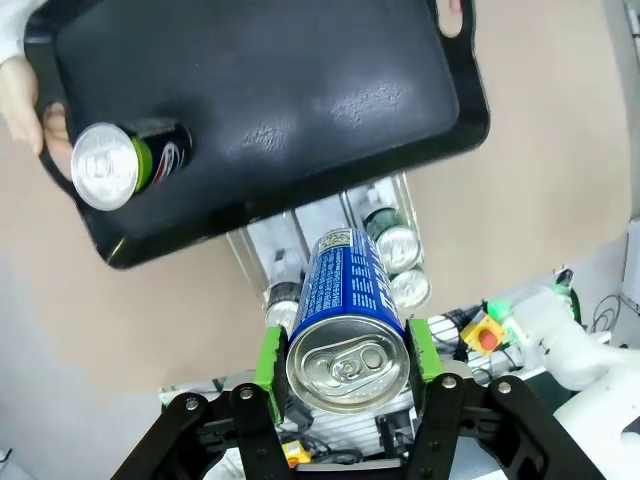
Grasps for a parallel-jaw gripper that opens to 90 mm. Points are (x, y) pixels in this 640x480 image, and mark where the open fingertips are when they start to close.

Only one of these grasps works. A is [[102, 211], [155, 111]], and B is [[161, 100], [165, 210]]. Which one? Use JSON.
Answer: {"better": "A", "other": "slips"}

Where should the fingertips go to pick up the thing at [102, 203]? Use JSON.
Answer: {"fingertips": [[109, 107], [140, 212]]}

